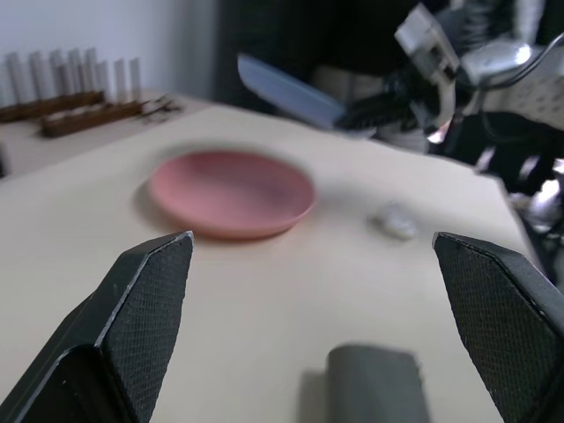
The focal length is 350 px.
What depth would a depth sensor at the camera report for the point at (336, 111) (mm)? Roughly is fine.
377 millimeters
How far does the camera sit from the point at (419, 117) (mm)? Roughly is fine.
351 millimeters
Need depth of the point at (69, 48) from the camera. (in mm) Roughly is fine.
632 millimeters
